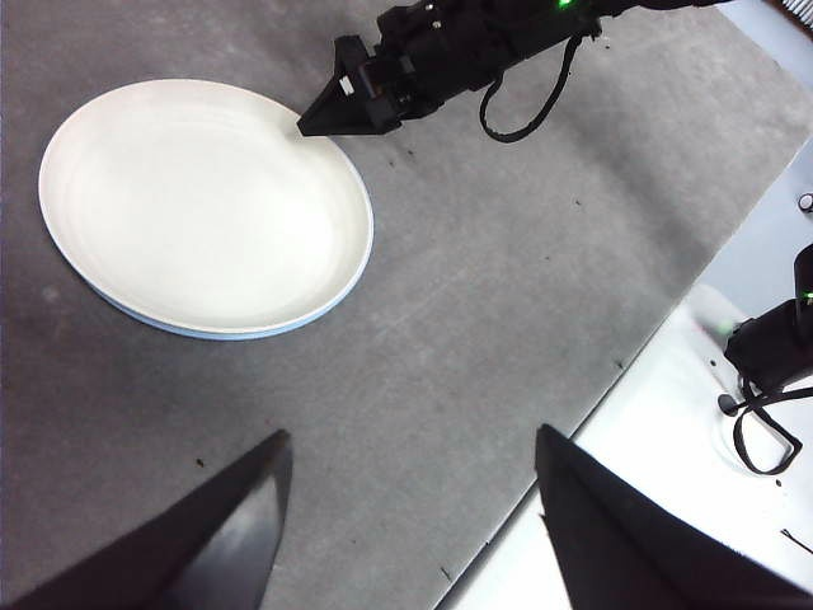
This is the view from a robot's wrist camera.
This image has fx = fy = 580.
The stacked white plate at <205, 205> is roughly 214 millimetres across.
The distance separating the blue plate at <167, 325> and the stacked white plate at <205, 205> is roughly 97 millimetres.
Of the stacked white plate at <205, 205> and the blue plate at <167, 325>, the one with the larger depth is the stacked white plate.
